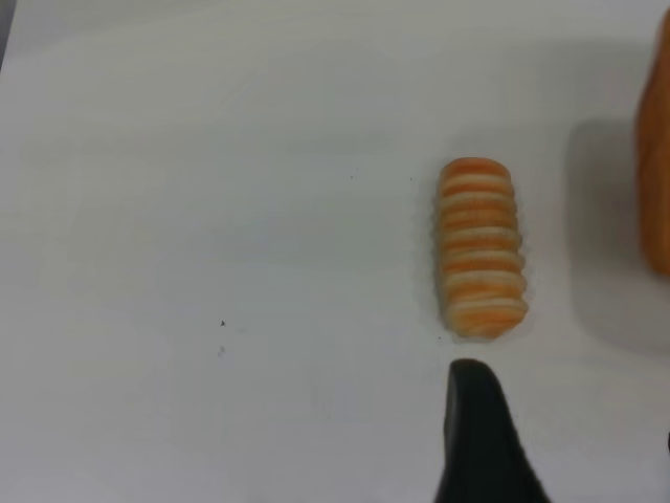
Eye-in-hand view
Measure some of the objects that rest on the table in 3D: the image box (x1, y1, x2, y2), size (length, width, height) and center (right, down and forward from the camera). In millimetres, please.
- orange striped bread roll: [437, 158, 528, 338]; [141, 59, 40]; [109, -2, 494] mm

